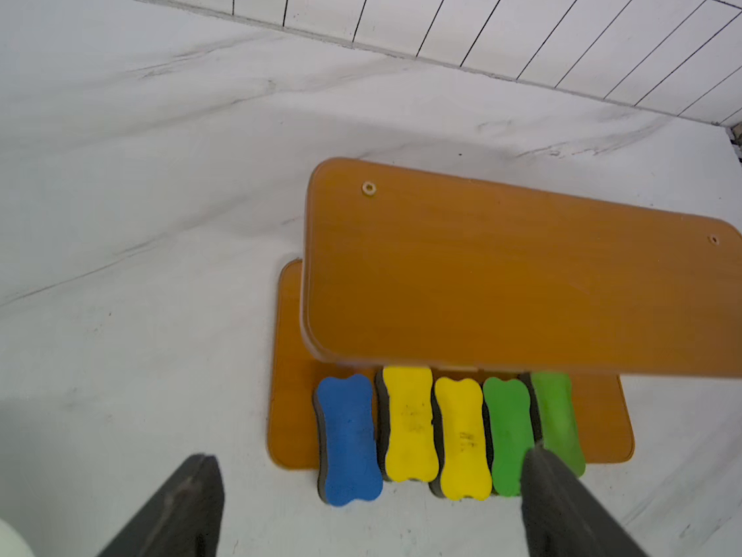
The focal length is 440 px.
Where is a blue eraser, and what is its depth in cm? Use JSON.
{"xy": [351, 481], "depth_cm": 27.0}
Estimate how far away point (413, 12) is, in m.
0.466
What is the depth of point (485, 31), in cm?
49.4
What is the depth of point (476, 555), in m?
0.301
